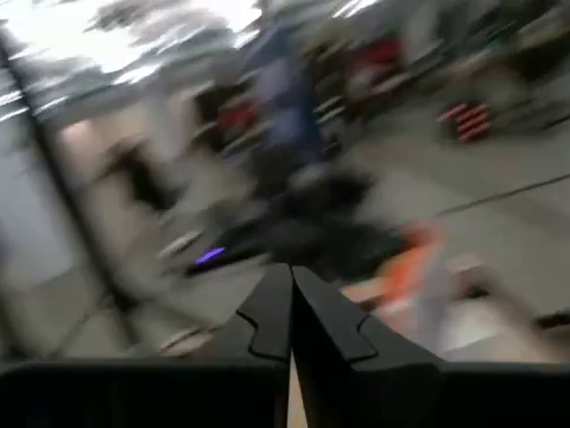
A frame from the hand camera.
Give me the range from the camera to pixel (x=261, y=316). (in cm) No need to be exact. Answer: About 7 cm.
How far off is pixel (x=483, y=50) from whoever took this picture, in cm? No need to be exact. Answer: Estimated at 428 cm.
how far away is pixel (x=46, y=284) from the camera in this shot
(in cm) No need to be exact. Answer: 315 cm.
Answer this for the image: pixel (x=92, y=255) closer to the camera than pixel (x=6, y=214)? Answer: Yes
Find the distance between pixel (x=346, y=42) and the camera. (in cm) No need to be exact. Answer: 419 cm or so.
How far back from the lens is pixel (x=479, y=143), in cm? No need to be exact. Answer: Its depth is about 446 cm.
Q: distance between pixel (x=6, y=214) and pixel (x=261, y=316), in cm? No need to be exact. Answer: ~354 cm
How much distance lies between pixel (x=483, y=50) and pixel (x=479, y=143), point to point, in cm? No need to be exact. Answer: Looks like 98 cm.
